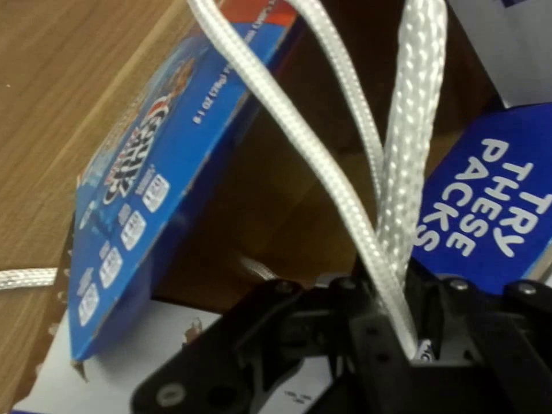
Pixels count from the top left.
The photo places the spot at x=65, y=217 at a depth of 34.3 cm.
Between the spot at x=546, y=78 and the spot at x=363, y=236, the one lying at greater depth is the spot at x=546, y=78.
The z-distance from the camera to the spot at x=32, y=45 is 30.2 cm.
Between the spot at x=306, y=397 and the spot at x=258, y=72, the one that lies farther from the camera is the spot at x=306, y=397.
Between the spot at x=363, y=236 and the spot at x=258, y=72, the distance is 6.1 cm.
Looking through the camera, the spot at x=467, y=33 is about 22.4 cm away.
